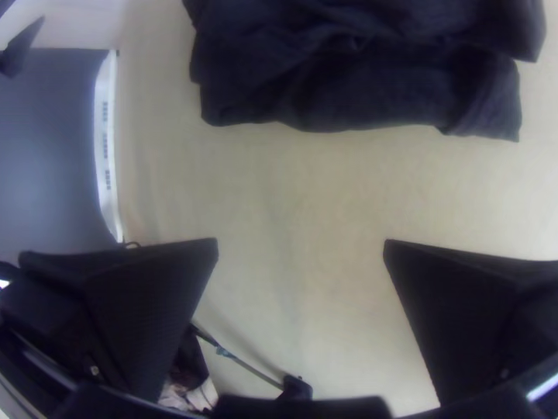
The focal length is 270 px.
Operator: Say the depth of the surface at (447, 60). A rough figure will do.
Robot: 0.11 meters.
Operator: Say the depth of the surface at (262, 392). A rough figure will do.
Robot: 0.39 meters.
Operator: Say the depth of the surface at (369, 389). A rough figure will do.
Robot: 0.24 meters.
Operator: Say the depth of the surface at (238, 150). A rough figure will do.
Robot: 0.28 meters.
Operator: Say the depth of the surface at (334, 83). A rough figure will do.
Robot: 0.17 meters.
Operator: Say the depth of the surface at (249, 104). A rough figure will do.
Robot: 0.23 meters.
